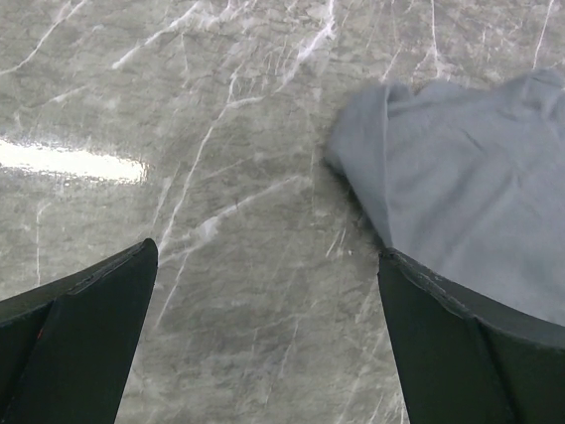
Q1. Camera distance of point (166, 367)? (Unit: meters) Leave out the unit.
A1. 0.278

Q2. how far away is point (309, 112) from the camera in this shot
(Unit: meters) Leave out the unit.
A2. 0.319

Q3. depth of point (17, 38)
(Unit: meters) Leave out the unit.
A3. 0.247

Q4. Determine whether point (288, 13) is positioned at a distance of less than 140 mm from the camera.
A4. nope

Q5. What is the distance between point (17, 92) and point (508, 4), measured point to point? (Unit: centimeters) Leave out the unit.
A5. 46.0

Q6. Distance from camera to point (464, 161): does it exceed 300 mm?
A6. yep

